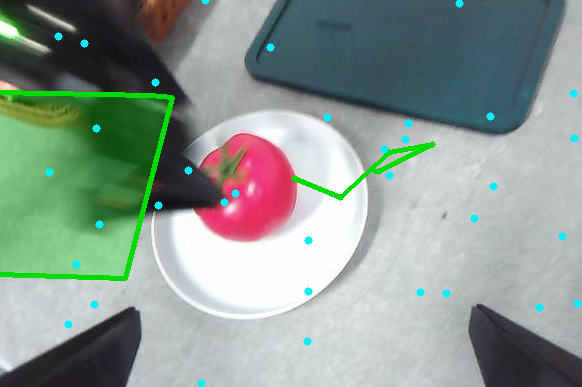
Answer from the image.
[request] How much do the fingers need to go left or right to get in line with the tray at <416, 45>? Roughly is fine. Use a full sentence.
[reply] Measured sideways from the fingers, the position of the tray at <416, 45> is 10 cm right.
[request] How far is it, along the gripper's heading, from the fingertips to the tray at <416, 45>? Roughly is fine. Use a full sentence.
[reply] The forward offset of the tray at <416, 45> from the gripper's fingertips along the approach axis is 33 cm.
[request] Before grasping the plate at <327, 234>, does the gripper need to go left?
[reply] No.
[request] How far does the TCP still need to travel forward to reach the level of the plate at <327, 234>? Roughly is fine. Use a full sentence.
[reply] Moving straight along its axis, the tool tip reaches the level of the plate at <327, 234> after 22 cm.
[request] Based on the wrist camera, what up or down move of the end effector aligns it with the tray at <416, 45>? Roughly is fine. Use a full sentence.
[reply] The up/down move of the end effector in its own frame that lines it up with the tray at <416, 45> is 7 cm up.
